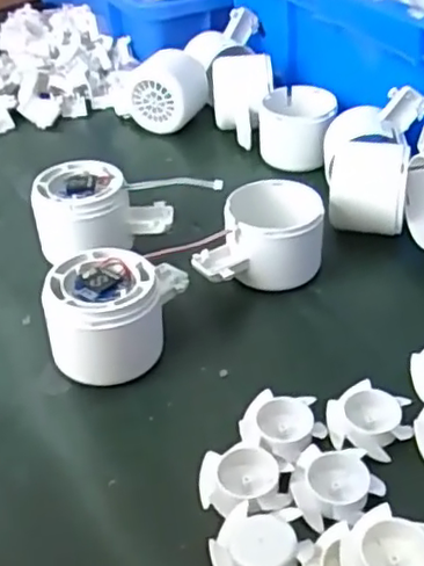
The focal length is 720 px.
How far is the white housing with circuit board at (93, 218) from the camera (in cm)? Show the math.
Opposite edges: (32, 211), (173, 211)
Physical size ≈ 9.1 cm
Apparent size = 173 - 32 = 141 px
Distance from the camera = focal length · physical size / apparent size = 720 · 9.1 / 141 = 46.5 cm
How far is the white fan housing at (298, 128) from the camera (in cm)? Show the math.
Opposite edges: (298, 85), (298, 172)
Physical size ≈ 6.9 cm
Apparent size = 172 - 85 = 87 px
Distance from the camera = focal length · physical size / apparent size = 720 · 6.9 / 87 = 57.1 cm
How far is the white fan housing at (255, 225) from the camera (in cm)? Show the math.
Opposite edges: (192, 255), (322, 255)
Physical size ≈ 8.0 cm
Apparent size = 322 - 192 = 130 px
Distance from the camera = focal length · physical size / apparent size = 720 · 8.0 / 130 = 44.3 cm
